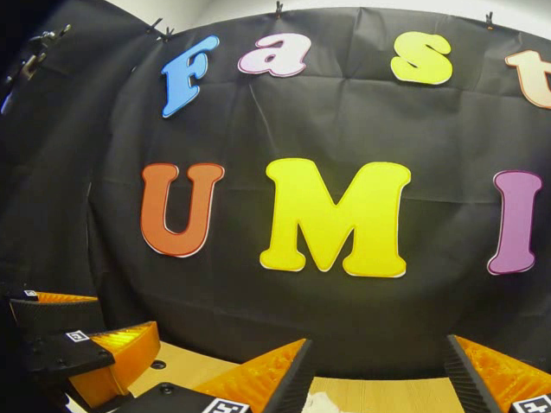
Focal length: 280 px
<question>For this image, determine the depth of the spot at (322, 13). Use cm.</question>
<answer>About 81.5 centimetres.</answer>
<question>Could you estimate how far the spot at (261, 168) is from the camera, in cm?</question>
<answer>Somewhere near 76.0 centimetres.</answer>
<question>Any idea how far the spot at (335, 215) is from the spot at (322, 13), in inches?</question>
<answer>The distance is about 34.3 inches.</answer>
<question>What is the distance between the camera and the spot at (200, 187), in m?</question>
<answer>The depth is 0.817 metres.</answer>
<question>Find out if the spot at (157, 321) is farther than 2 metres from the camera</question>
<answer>No.</answer>
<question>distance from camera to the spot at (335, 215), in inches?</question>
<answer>26.5 inches, roughly.</answer>
